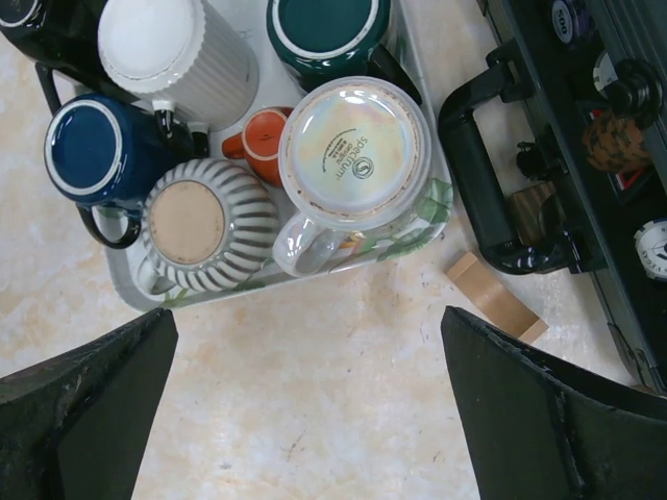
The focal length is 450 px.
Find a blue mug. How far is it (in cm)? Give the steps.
Pixel: (108, 155)
Opposite edges: (76, 204), (142, 110)
Size in pixels = √((142 - 76)² + (204 - 110)²) = 115 px
True size ≈ 8.5 cm
Depth = focal length · true size / size in pixels = 450 · 8.5 / 115 = 33.3 cm
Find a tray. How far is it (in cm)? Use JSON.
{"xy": [366, 250], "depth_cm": 36.1}
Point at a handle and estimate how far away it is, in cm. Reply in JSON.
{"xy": [307, 244], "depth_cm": 27.8}
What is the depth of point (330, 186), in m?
0.25
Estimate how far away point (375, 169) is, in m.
0.25
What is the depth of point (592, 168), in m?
0.28
